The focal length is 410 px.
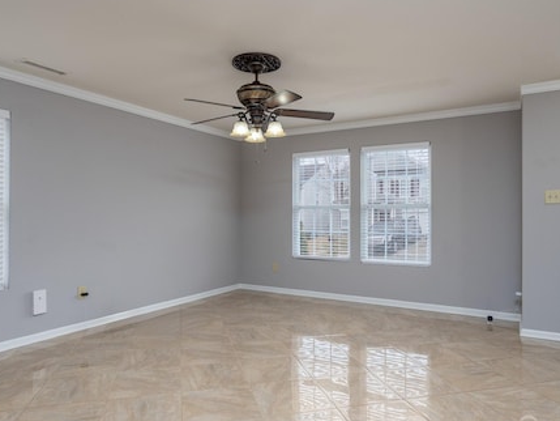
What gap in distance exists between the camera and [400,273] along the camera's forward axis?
5.53 m

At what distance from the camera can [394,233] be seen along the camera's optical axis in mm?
5634

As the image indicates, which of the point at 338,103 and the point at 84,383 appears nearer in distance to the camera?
the point at 84,383

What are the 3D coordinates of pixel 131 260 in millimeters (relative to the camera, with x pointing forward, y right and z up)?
(5098, -1798, -600)

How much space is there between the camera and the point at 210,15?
2640mm

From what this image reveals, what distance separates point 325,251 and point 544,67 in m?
3.64

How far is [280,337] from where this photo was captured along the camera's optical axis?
14.0ft

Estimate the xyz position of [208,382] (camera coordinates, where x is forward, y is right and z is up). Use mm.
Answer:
(3198, -536, -1287)

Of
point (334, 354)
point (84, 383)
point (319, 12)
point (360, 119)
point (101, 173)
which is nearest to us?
point (319, 12)

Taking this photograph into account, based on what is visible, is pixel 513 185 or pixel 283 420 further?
pixel 513 185

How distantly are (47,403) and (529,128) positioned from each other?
4.81 m

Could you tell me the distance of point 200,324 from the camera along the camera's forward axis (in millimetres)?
4760

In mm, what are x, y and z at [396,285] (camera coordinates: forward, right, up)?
(5556, 1572, -1003)

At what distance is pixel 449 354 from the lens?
3.70 meters

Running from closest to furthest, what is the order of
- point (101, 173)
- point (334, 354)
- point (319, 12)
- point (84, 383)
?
point (319, 12), point (84, 383), point (334, 354), point (101, 173)

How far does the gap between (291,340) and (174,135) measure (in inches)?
124

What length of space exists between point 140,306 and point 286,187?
8.84ft

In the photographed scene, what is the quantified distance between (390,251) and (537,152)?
2231 mm

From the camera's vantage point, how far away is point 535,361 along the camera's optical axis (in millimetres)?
3520

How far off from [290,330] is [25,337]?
8.42 feet

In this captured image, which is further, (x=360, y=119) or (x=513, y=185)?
(x=360, y=119)

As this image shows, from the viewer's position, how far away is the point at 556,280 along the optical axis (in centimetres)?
406

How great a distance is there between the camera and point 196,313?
17.4ft
